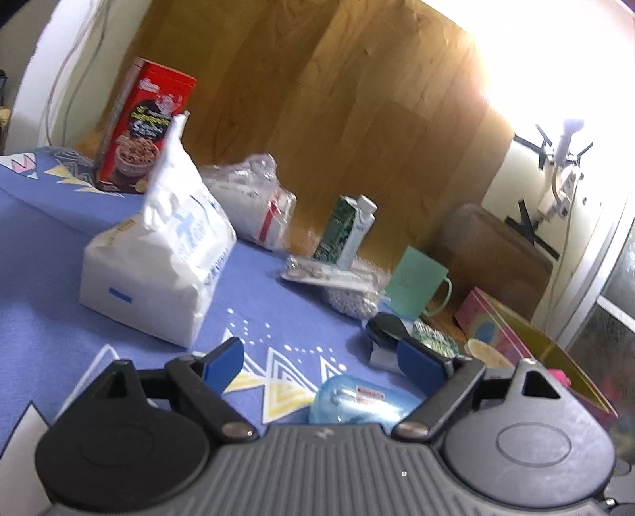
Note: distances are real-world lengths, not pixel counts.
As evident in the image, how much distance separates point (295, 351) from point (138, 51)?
1.891ft

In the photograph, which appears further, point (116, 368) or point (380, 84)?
point (380, 84)

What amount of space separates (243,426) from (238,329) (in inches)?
6.40

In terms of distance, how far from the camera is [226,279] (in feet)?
0.907

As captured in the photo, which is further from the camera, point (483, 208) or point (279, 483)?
point (483, 208)

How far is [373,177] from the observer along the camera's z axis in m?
0.484

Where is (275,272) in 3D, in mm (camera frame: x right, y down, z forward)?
(-59, 0, 350)

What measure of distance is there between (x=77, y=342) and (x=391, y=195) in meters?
0.489

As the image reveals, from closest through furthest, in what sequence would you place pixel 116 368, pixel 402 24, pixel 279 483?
1. pixel 279 483
2. pixel 116 368
3. pixel 402 24

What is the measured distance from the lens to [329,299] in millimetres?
333

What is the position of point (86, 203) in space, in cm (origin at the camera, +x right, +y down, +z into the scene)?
(-27.3, -7.9, 25.0)

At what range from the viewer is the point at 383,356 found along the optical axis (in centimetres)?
26.5

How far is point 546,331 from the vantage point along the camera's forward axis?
0.633 m

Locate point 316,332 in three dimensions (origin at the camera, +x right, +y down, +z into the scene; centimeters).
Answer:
(-0.7, 5.6, 27.1)

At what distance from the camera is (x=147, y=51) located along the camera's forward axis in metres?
0.347

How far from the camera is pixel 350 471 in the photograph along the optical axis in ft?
0.156

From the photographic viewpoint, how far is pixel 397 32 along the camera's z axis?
0.377 meters

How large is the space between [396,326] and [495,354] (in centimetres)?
12.6

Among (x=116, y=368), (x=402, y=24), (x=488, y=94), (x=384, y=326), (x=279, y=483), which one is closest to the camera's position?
(x=279, y=483)

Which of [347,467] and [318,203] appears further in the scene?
[318,203]

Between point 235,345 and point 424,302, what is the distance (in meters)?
0.389

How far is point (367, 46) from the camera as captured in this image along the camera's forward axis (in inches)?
15.30

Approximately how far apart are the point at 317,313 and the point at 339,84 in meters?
0.370
